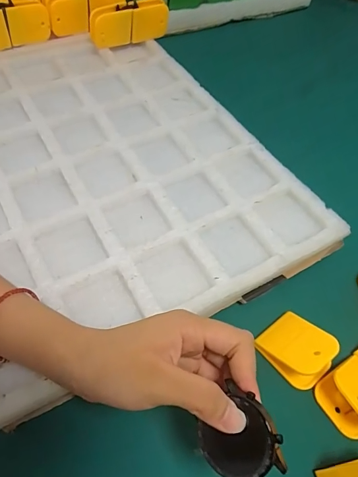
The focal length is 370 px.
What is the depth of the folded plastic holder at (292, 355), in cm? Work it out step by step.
Endpoints: (272, 323), (324, 374)
Real size ≈ 6.1 cm
Size in the image = √((324 - 272)² + (374 - 323)²) = 73 px
Depth = focal length · real size / size in the image = 370 · 6.1 / 73 = 30.9 cm
